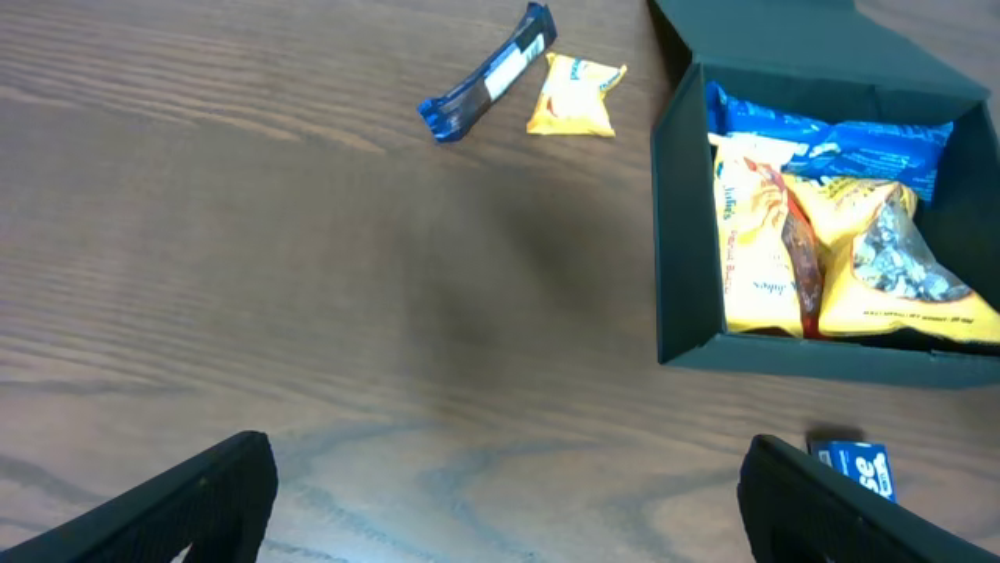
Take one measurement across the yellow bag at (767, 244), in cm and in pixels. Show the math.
Real size ≈ 9.4 cm
Edges: (761, 164), (775, 326)
Size in pixels = √((775 − 761)² + (326 − 164)²) = 163 px
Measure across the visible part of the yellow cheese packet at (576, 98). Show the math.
Real size ≈ 5.6 cm
Edges: (570, 134), (583, 60)
Size in pixels = √((583 − 570)² + (134 − 60)²) = 75 px
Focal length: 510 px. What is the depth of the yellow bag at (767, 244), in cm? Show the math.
Distance = focal length × real size / size in pixels = 510 × 9.4 / 163 = 29.4 cm
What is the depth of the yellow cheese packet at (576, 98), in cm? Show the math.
Distance = focal length × real size / size in pixels = 510 × 5.6 / 75 = 38.1 cm
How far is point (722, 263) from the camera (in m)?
0.28
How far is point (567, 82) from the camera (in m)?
0.37
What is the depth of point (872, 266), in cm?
30.8
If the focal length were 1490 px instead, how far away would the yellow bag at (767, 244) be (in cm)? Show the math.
Distance = focal length × real size / size in pixels = 1490 × 9.4 / 163 = 85.9 cm
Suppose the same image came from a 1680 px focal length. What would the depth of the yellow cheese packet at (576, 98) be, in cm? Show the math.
Distance = focal length × real size / size in pixels = 1680 × 5.6 / 75 = 125.4 cm
